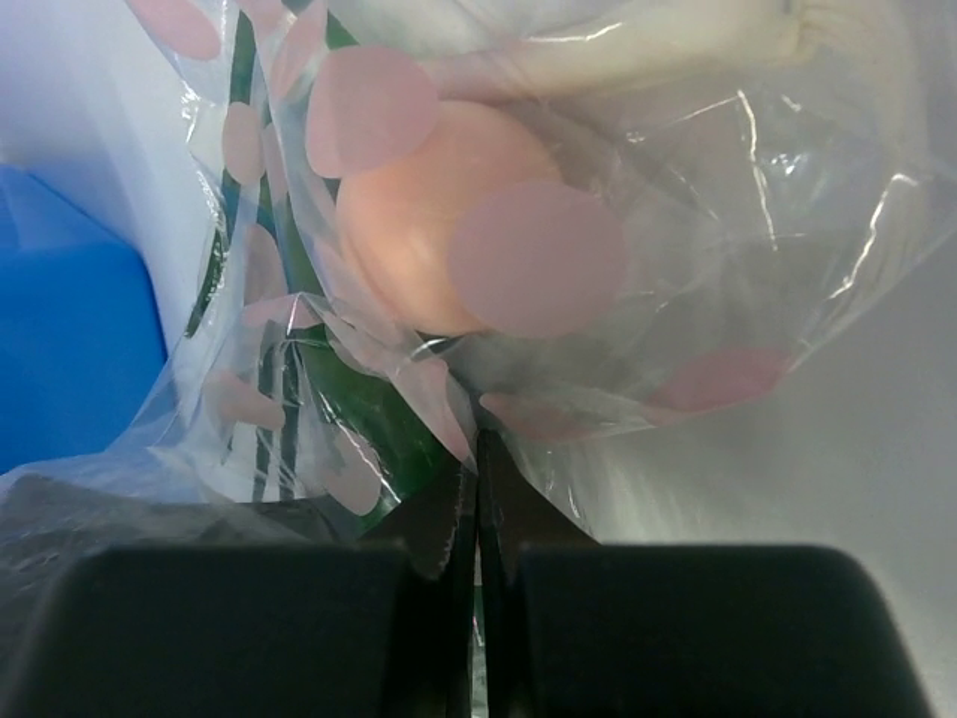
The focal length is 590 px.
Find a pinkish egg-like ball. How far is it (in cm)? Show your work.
Position in the image: (410, 223)
Endpoints: (386, 305), (488, 108)
Size in pixels = sqrt((488 - 386)^2 + (305 - 108)^2) = 222 px
Physical size: about 4.3 cm
Distance from the camera = focal length * physical size / size in pixels = 590 * 4.3 / 222 = 11.4 cm
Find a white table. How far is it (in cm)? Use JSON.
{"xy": [838, 494], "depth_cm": 10.8}
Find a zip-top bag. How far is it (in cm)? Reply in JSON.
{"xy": [718, 223], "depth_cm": 10.2}
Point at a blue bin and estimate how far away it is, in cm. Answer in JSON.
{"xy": [68, 359], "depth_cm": 34.1}
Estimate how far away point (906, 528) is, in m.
0.102
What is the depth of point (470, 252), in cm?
10.8
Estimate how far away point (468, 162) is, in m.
0.106
